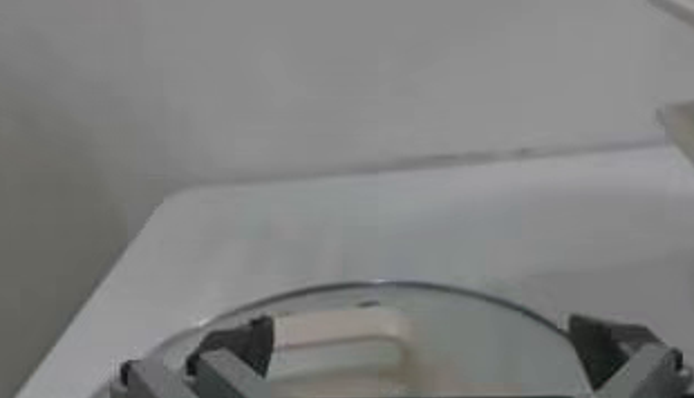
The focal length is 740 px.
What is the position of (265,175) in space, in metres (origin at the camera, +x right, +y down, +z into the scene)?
(-0.075, -0.022, 0.688)

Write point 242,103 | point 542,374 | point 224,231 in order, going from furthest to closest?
1. point 242,103
2. point 224,231
3. point 542,374

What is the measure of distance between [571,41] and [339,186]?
0.775ft

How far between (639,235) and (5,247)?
23.15 inches

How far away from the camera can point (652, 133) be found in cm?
63.9

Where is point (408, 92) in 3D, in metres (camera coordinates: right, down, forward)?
(0.054, -0.094, 0.643)

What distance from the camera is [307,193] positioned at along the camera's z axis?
0.647 m

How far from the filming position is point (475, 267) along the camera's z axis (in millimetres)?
494

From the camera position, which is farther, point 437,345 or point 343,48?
point 343,48

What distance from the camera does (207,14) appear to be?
62.6 centimetres

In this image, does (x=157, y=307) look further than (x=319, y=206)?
No

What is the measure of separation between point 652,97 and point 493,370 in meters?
0.354

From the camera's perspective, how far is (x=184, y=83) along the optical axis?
65.4 centimetres

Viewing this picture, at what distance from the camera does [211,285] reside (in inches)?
20.39

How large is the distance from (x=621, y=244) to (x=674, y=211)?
0.221 feet

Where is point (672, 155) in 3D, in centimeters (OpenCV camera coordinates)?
(28.2, -3.8, 62.0)

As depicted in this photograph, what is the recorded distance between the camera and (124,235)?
0.726 meters

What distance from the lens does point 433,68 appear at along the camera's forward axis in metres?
0.632

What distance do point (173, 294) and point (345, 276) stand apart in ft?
0.390

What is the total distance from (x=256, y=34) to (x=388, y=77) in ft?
0.392

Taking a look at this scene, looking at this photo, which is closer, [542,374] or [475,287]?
[542,374]

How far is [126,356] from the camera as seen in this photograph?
1.490ft

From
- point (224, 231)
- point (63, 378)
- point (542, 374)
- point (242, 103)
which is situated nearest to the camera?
point (542, 374)
